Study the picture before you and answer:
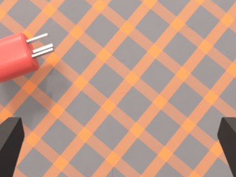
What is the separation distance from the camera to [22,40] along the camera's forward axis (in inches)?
8.05

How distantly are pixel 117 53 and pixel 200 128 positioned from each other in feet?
0.32

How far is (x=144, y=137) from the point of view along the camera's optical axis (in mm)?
236

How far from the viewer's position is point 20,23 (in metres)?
0.24

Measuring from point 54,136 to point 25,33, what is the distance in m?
0.10

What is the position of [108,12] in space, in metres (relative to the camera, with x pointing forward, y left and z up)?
(0.243, 0.009, 0.067)

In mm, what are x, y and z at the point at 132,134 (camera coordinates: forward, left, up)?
(235, -12, -40)

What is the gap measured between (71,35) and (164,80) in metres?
0.09

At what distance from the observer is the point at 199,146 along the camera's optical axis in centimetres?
23.8

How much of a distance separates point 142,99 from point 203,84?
0.183 ft

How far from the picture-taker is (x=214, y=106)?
242mm

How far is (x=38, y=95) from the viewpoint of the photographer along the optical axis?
0.23m

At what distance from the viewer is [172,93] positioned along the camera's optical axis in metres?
0.24

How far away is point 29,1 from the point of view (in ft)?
0.79
